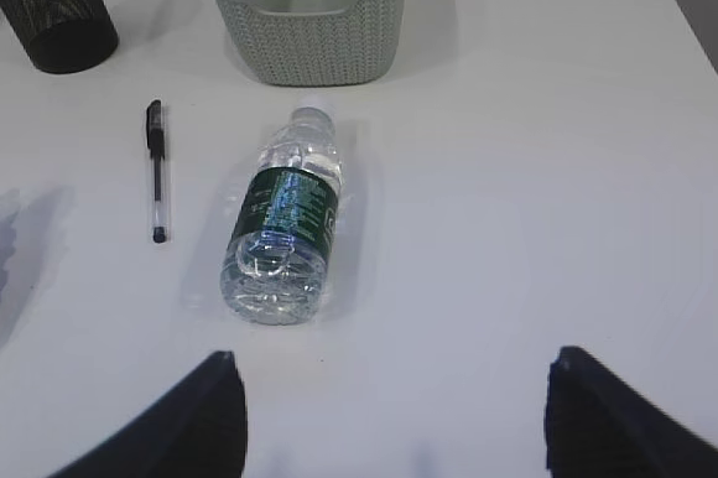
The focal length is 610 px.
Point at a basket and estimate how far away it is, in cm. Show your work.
Pixel: (310, 26)
Opposite edges: (227, 26), (400, 26)
Size in pixels = 400 - 227 = 173 px
Physical size ≈ 13.7 cm
Distance from the camera = focal length · physical size / size in pixels = 610 · 13.7 / 173 = 48.3 cm
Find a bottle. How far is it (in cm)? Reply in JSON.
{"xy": [274, 274], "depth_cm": 34.1}
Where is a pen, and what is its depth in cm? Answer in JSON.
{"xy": [155, 129], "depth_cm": 48.7}
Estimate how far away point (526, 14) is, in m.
0.58
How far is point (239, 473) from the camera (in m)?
0.11
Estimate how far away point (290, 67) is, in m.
0.50
